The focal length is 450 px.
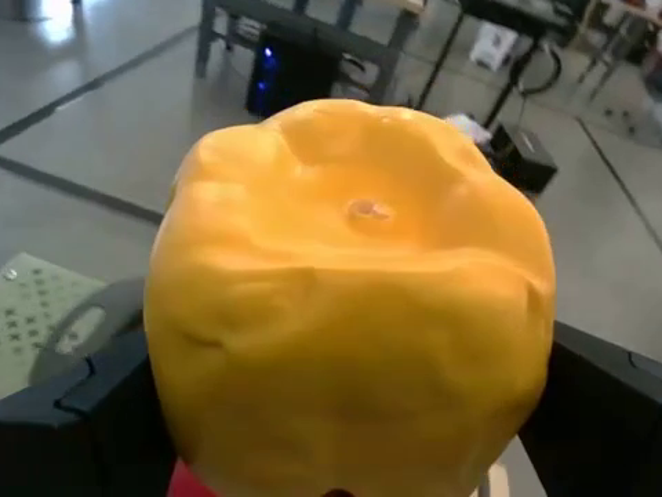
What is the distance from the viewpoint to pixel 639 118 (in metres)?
4.868

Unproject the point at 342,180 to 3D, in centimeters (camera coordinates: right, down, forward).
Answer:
(0.2, -1.3, 8.3)

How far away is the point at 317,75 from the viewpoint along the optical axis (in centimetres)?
258.4

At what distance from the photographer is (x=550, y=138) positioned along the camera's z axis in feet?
12.983

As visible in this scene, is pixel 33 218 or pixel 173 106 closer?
pixel 33 218

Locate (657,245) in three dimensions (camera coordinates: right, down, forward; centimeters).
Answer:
(215.8, -2.3, 303.6)

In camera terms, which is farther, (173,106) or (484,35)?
(484,35)

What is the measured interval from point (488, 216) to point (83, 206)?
198.4 cm

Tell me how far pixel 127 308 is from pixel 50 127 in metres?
2.246

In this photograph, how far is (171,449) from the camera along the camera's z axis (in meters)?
0.083

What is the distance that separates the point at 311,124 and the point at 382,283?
37 millimetres

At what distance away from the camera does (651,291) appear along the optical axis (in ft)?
8.520

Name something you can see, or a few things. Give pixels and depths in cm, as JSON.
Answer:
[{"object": "yellow toy fruit", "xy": [349, 285], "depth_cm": 6.6}]

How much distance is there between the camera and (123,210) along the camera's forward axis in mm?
1826

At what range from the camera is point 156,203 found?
1917 millimetres

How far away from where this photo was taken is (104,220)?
5.758 feet

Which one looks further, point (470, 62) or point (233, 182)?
point (470, 62)

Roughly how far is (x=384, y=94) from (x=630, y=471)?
116.96 inches
